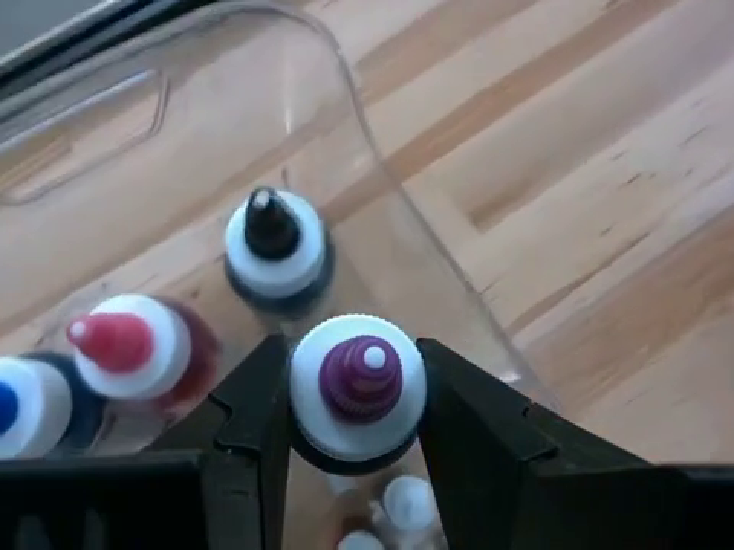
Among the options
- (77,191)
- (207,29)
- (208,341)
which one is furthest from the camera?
(207,29)

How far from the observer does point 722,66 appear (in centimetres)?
28.1

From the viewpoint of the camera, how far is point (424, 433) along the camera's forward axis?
10.0 centimetres

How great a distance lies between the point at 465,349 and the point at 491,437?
0.160 metres

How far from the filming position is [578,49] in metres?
0.278

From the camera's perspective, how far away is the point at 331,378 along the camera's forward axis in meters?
0.087

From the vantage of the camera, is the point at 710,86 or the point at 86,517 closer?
the point at 86,517

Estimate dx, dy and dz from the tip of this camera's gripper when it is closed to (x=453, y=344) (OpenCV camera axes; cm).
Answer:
(3.9, 1.2, 12.1)

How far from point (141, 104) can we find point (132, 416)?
0.555ft

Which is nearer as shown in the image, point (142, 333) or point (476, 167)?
point (142, 333)

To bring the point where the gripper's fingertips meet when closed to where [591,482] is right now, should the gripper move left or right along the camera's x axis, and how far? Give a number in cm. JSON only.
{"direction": "right", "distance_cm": 2.3}

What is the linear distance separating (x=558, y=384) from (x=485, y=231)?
78mm

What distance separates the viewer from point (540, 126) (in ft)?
0.866

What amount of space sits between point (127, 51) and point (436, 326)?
21.5 centimetres

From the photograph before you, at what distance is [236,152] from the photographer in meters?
0.246

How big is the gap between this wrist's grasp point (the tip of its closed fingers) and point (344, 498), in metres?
0.124

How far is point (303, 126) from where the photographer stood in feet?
0.832

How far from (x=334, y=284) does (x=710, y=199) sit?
7.56 inches

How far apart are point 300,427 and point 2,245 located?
21.7 cm

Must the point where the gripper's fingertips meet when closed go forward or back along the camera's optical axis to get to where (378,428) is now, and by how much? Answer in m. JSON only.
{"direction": "back", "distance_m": 0.021}

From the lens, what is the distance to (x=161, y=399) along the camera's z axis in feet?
0.446

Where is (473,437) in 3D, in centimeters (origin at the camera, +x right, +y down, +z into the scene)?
(1.6, 2.6, 7.9)

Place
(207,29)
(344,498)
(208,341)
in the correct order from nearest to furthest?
(208,341)
(344,498)
(207,29)

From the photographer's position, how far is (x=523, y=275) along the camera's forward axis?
0.794ft

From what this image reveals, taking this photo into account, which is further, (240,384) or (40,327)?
(40,327)

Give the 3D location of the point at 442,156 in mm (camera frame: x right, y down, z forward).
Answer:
(38, -60, 255)

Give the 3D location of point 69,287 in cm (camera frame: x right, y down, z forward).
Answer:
(-14.1, 0.6, 22.1)
